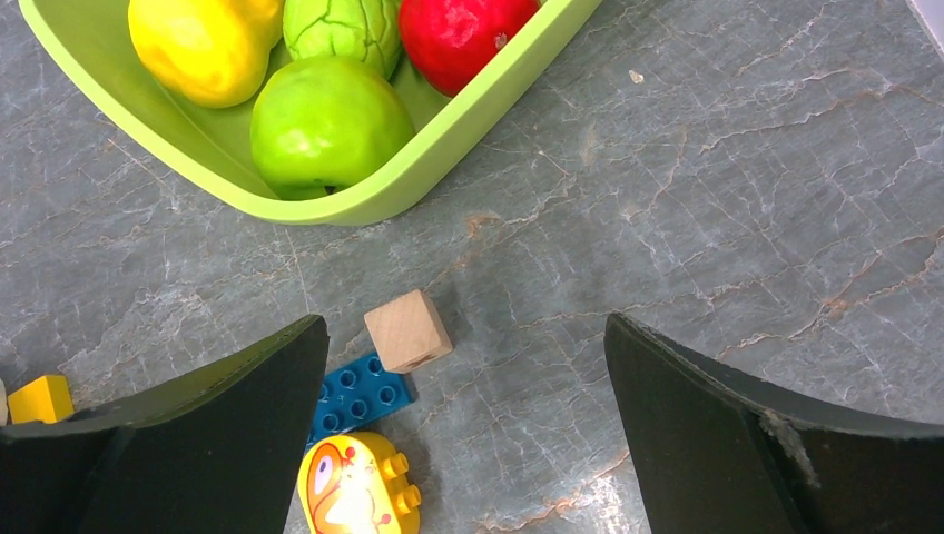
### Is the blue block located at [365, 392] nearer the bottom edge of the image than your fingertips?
yes

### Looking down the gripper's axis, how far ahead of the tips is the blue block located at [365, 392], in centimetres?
2.4 centimetres

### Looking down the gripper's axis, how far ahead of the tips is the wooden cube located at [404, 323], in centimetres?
4.3 centimetres

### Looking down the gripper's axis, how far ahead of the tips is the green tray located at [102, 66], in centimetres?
16.5 centimetres

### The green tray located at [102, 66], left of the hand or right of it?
left

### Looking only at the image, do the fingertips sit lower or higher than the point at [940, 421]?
higher

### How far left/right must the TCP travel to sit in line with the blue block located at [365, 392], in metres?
left 0.051 metres

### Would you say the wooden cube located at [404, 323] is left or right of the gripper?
left

